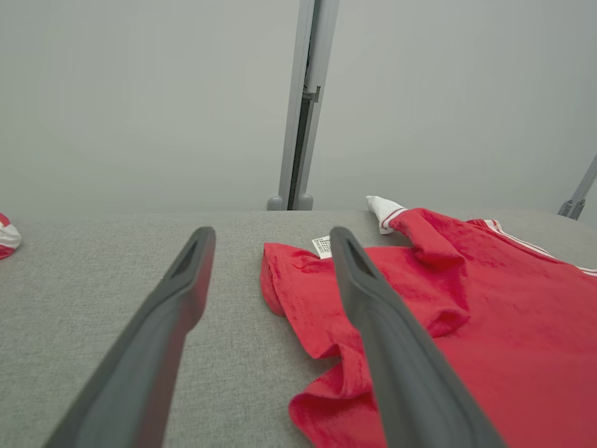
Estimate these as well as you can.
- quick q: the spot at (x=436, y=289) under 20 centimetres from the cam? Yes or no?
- no
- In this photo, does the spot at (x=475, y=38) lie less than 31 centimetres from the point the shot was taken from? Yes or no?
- no
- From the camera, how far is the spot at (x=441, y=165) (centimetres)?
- 86 centimetres
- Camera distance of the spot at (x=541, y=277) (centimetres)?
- 30 centimetres
